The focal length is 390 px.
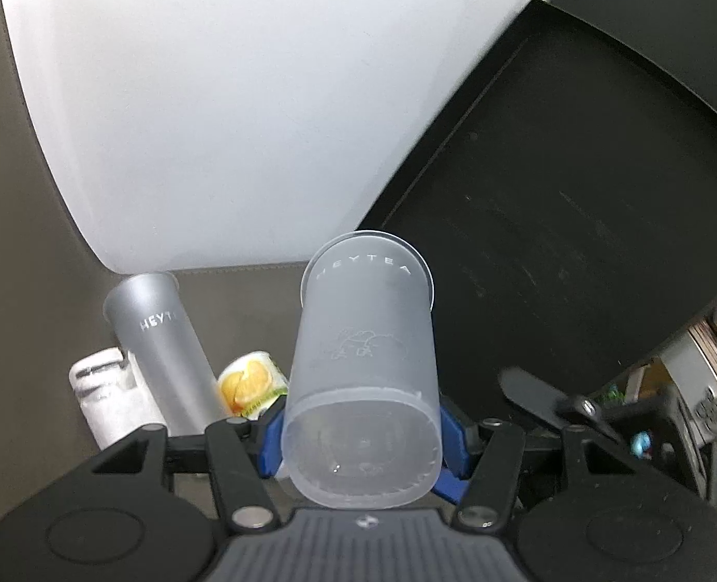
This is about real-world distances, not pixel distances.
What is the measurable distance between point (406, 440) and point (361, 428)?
0.047 ft

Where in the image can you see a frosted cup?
[365, 361]

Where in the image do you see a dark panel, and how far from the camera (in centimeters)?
[603, 185], 27.9 centimeters

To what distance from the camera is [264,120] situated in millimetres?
360

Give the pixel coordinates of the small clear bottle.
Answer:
[111, 397]

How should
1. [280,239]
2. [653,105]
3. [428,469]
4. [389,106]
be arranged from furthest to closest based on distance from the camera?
[280,239] → [389,106] → [653,105] → [428,469]

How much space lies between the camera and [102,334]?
12.78 inches

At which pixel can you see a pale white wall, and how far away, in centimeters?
[225,113], 33.9 centimeters

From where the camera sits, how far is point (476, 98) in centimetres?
39.7

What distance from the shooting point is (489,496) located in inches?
2.45

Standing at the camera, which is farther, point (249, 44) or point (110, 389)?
point (249, 44)

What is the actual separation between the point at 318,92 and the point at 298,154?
7.7 cm

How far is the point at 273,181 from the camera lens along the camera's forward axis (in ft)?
1.392

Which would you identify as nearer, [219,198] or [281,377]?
[281,377]

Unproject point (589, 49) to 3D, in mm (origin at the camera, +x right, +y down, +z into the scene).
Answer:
(229, -248, 278)

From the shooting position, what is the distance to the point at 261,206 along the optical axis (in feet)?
1.455

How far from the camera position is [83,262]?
0.320 metres

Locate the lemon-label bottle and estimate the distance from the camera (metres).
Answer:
(253, 382), 0.315 metres

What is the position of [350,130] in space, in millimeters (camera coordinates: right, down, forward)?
(-9, -179, 403)

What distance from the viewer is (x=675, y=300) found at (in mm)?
218

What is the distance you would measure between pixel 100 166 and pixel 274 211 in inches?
8.59

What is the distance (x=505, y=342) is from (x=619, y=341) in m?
0.118
